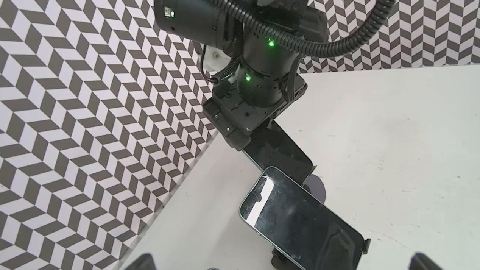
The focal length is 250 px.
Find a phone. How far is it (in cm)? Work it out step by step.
Position in the image: (294, 221)
Edges: (286, 257), (326, 207)
Size in the image = sqrt((326 - 286)^2 + (257 - 207)^2) = 64 px
Physical size: about 7.2 cm
Depth = focal length * physical size / size in the image = 250 * 7.2 / 64 = 28.1 cm
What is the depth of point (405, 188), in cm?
39.5
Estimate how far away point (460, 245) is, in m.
0.320
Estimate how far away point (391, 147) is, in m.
0.455
